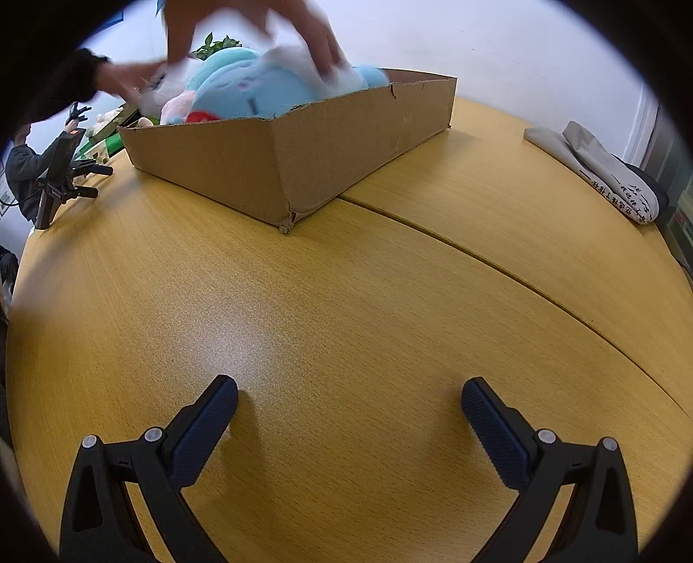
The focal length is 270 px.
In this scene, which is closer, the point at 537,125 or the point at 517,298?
the point at 517,298

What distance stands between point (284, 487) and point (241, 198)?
17.3 centimetres

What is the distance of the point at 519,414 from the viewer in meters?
0.071

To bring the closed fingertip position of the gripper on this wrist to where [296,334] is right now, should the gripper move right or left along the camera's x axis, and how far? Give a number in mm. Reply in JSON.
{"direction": "left", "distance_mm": 25}

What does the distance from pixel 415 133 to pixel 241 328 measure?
0.778 feet

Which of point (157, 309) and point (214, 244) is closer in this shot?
point (157, 309)

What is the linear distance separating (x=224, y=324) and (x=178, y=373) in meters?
0.036

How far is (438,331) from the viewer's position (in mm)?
120

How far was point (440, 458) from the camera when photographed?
0.089m

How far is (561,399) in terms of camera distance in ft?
0.304

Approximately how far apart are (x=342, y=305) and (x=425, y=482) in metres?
0.089

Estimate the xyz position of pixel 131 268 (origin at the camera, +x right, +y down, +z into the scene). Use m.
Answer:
(-0.165, -0.024, 0.152)

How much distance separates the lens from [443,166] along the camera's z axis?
224 millimetres

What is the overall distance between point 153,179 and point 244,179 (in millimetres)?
214

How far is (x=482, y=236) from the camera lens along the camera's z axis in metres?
0.159

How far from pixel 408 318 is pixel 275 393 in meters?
0.070

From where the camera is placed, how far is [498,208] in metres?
0.181

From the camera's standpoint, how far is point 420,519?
74 mm

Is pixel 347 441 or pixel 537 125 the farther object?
pixel 537 125

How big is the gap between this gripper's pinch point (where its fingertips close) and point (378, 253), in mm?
69

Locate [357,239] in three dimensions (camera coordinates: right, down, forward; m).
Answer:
(0.006, -0.037, 0.159)

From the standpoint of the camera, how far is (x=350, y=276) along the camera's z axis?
0.141 m

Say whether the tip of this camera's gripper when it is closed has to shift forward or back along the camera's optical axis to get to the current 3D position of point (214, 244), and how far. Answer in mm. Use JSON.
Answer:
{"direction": "forward", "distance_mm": 32}

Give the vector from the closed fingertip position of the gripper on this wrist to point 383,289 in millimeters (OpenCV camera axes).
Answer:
(17, -42, 6)

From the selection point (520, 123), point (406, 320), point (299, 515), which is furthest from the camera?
point (520, 123)

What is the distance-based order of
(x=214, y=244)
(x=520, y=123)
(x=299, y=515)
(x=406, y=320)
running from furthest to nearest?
(x=520, y=123)
(x=214, y=244)
(x=406, y=320)
(x=299, y=515)

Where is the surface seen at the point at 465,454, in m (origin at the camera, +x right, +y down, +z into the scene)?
(0.049, 0.063, 0.089)
